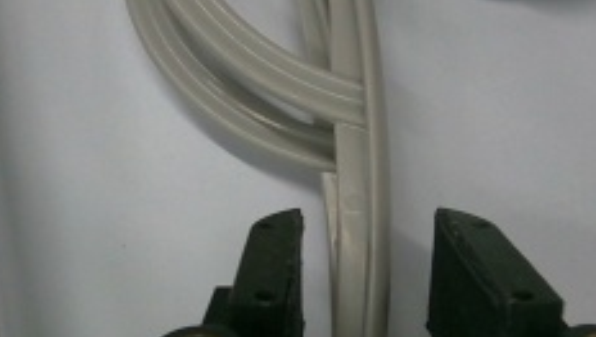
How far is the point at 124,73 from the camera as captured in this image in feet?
0.478

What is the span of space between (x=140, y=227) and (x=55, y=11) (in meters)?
0.067

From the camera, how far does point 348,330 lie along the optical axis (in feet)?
0.279

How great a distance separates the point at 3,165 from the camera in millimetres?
143

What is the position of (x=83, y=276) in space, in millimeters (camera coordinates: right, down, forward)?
(-49, 25, 129)

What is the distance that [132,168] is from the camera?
136 mm

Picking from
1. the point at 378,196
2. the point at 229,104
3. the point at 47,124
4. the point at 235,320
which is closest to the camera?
the point at 235,320

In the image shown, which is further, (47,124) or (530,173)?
(47,124)

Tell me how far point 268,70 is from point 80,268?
0.066m

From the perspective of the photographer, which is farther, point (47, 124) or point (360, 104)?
point (47, 124)

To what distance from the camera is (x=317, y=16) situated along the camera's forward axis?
0.120 meters

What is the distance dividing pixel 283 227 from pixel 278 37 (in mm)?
62

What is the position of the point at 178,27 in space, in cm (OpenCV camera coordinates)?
(-2.6, -3.0, 12.5)

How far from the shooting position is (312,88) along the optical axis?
0.101 metres

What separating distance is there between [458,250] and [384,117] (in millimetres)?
27

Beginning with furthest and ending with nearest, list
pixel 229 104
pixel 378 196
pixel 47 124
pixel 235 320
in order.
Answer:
1. pixel 47 124
2. pixel 229 104
3. pixel 378 196
4. pixel 235 320

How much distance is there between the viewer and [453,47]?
132 mm

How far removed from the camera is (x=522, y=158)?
0.395 ft

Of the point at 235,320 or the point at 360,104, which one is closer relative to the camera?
the point at 235,320

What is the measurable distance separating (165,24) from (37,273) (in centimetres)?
6.5

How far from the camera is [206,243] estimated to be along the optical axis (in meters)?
0.126

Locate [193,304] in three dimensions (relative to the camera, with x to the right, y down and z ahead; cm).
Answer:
(-2.2, 3.0, 12.0)

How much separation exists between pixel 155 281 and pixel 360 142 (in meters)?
0.060
